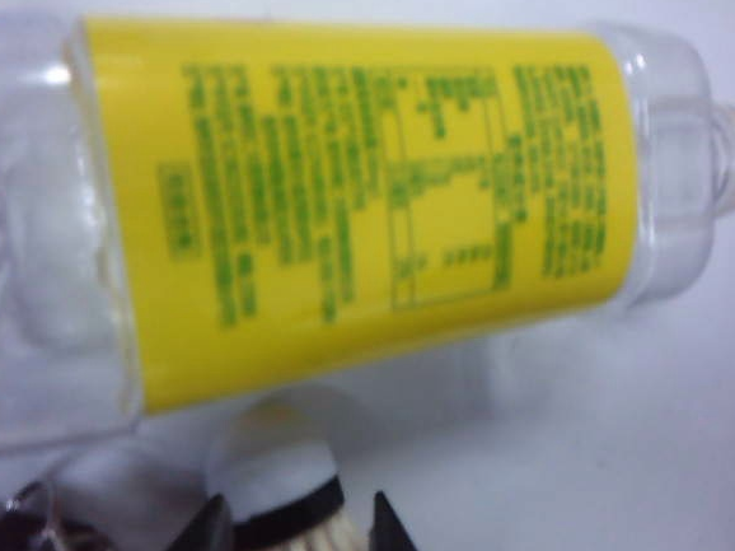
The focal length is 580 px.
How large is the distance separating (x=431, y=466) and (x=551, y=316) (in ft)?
0.231

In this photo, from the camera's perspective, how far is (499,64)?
89 mm

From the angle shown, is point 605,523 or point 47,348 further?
point 605,523

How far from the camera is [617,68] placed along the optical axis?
0.330 ft

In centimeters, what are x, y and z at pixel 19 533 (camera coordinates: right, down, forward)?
(-6.3, 4.7, 10.4)

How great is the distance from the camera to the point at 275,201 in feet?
0.237

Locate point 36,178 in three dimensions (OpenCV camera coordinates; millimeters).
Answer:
(-38, -11, 66)

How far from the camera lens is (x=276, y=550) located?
10.9 centimetres

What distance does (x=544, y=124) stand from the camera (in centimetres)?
9.1

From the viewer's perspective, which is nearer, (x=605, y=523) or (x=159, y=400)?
(x=159, y=400)

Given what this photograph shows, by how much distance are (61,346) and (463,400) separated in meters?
0.115

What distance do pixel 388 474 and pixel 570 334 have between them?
6.9 cm

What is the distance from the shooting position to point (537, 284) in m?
0.094

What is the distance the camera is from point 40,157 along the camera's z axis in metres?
0.066

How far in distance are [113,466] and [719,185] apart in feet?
0.477

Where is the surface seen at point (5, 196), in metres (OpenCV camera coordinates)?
(-0.041, -0.009, 0.065)

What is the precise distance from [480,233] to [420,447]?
0.086m

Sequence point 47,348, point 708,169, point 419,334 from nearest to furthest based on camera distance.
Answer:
point 47,348, point 419,334, point 708,169

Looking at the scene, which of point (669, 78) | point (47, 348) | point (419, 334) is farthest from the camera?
point (669, 78)

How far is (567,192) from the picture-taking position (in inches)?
3.63

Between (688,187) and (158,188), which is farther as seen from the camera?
(688,187)

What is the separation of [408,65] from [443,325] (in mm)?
39

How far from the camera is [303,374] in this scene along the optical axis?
0.277 feet
